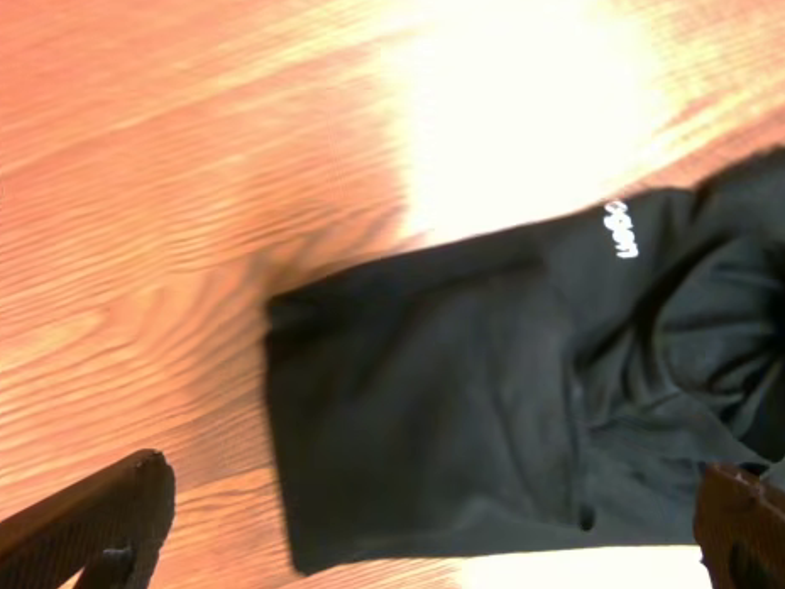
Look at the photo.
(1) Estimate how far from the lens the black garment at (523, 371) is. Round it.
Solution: About 28 centimetres.
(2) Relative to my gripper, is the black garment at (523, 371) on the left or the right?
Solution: Right.
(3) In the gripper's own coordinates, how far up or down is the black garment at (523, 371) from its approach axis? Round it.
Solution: Down: 9 centimetres.
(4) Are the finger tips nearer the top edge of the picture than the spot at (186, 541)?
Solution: Yes.
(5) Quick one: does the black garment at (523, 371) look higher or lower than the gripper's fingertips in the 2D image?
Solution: Higher.
